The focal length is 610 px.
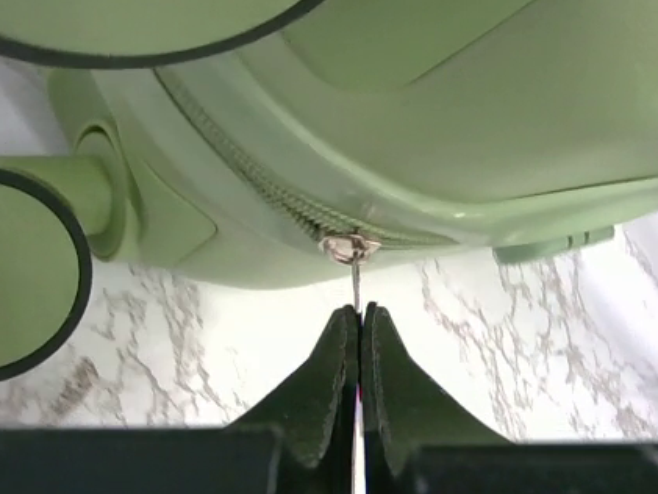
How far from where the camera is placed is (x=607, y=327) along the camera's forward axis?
449mm

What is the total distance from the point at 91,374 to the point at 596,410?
332 millimetres

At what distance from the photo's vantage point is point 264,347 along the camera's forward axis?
260 mm

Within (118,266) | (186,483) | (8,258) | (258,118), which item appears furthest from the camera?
(118,266)

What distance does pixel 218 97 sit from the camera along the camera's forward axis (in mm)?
120

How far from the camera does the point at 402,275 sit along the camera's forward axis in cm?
32.7

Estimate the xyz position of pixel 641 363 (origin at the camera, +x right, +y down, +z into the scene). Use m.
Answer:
(0.247, 0.092, 0.467)

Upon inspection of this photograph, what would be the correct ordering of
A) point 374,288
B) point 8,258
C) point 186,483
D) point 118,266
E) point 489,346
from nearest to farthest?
1. point 186,483
2. point 8,258
3. point 118,266
4. point 374,288
5. point 489,346

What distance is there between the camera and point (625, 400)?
17.13 inches

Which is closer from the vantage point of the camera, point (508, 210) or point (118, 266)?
point (508, 210)

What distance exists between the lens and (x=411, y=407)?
0.087 metres

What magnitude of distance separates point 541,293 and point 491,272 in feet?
0.178

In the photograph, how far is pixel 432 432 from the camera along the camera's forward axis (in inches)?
3.01

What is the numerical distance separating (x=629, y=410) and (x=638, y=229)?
18.6cm

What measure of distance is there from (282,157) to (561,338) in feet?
1.107

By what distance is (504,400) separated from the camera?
34.7 centimetres

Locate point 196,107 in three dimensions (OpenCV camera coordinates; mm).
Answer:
(-27, -29, 127)

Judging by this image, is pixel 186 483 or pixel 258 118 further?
pixel 258 118

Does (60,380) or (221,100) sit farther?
(60,380)

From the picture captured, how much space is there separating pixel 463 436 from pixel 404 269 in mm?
256

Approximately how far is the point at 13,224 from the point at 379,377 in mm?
103

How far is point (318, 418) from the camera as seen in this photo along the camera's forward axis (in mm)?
84

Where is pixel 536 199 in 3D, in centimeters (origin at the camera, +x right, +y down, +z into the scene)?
(4.3, -1.0, 12.3)
